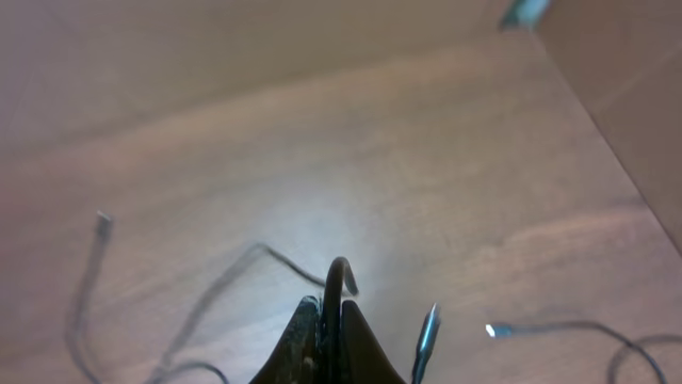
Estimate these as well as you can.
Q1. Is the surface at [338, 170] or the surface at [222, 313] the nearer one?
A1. surface at [222, 313]

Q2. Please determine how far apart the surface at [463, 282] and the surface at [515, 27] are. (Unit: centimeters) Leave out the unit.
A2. 50.8

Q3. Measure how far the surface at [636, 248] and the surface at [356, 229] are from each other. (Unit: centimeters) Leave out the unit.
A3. 43.0

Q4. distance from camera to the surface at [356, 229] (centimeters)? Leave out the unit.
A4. 52.8

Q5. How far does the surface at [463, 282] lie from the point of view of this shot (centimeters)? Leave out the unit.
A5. 50.3

